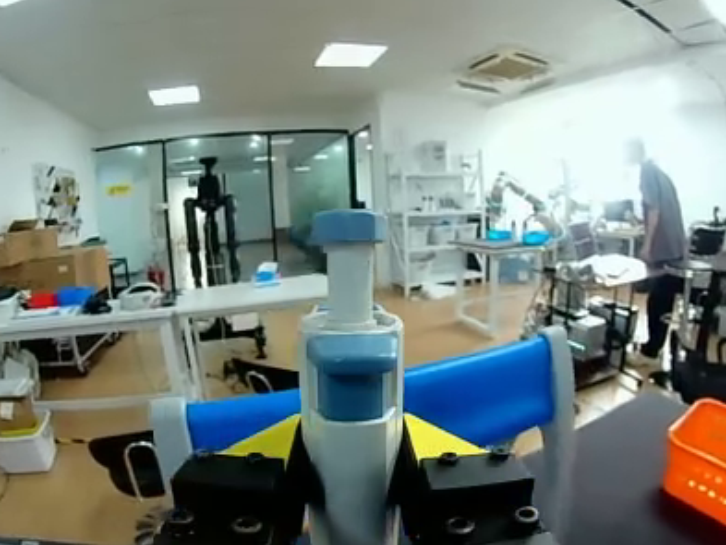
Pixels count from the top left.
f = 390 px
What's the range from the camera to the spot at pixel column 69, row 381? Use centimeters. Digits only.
229.0
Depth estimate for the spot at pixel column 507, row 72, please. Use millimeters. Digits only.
3737
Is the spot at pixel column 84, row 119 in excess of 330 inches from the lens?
no
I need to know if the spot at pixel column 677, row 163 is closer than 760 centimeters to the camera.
yes
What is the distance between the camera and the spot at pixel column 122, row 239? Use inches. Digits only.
197.1
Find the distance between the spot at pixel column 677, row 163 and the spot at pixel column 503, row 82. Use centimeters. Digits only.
259.3
